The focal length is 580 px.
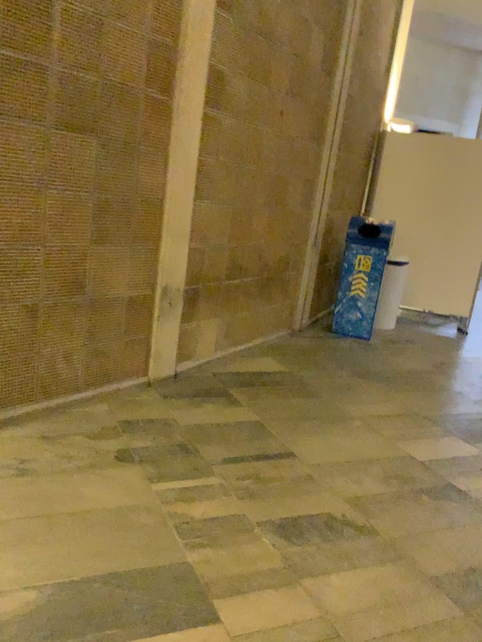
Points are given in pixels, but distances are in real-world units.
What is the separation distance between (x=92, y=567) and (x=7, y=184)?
154 centimetres

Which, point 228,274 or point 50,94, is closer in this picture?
point 50,94

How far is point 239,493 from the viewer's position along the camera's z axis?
7.64 ft

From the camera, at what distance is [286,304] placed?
482cm

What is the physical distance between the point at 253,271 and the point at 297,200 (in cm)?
77

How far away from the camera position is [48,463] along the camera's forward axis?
2.36m

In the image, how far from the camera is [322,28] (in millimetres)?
4272

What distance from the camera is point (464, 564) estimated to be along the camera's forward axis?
2.06 m

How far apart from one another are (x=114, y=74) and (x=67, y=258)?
0.87m

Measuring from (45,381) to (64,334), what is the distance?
242 mm

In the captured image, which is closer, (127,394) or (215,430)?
(215,430)

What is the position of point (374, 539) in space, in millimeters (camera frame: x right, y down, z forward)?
(490, 807, 2134)

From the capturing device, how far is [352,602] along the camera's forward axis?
5.85ft

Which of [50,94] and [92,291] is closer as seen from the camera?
[50,94]

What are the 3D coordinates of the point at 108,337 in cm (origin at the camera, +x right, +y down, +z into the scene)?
(-70, 9, 306)

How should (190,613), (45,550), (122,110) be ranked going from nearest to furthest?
(190,613) → (45,550) → (122,110)

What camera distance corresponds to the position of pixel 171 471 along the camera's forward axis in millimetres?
2433

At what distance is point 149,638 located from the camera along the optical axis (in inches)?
60.8

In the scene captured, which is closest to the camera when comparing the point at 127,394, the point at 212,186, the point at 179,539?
the point at 179,539

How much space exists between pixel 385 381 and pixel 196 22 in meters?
2.54

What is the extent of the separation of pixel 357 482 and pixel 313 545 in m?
0.57

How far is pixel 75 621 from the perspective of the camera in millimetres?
1556

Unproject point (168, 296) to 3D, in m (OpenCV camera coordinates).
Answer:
(-0.41, -0.14, 3.33)
